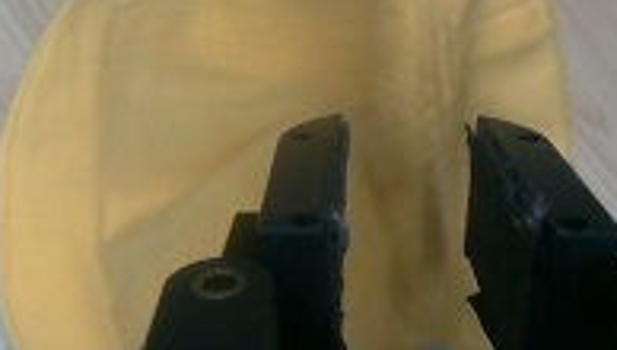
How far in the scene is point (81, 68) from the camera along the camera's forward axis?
222mm

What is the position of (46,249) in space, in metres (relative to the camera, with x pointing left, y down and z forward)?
(0.079, 0.022, 0.214)

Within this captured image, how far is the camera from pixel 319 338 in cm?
7.7

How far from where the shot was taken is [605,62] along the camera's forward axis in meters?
0.281

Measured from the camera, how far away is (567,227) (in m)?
0.075

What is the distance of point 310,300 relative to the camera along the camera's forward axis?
76mm

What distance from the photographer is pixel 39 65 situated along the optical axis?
228mm

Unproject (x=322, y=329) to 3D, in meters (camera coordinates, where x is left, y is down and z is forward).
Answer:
(-0.002, 0.017, 0.077)

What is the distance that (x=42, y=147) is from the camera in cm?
22.0

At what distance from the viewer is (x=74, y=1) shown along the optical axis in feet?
0.773

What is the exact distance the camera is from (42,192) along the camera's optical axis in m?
0.217

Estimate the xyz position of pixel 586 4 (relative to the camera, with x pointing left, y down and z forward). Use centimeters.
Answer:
(-11.8, -7.2, 28.4)
